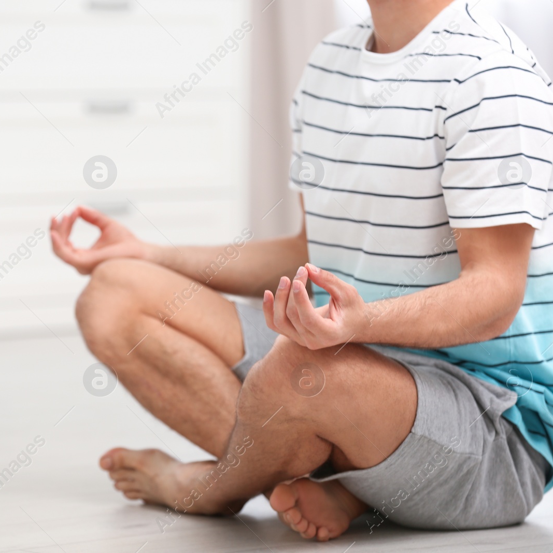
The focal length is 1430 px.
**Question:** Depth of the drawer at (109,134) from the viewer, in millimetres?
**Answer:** I'd say 3771 mm.

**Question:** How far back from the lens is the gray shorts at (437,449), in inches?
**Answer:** Around 72.5 in.

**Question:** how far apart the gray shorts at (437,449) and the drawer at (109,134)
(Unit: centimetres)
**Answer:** roughly 209.3 cm

